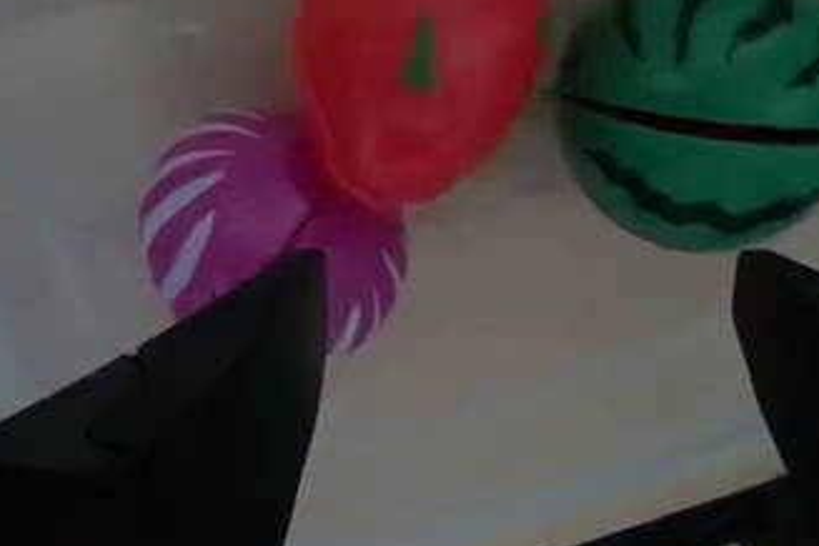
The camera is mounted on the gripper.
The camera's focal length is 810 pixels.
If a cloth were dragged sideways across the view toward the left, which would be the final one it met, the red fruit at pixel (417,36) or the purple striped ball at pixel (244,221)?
The purple striped ball.
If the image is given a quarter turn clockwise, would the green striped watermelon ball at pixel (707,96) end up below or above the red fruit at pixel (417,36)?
Below.
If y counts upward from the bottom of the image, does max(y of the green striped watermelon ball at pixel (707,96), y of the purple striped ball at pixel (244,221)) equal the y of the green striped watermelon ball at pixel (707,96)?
Yes.
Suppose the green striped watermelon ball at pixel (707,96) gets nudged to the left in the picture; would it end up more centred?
Yes.
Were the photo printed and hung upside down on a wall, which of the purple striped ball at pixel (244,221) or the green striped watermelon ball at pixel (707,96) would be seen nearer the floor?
The green striped watermelon ball.
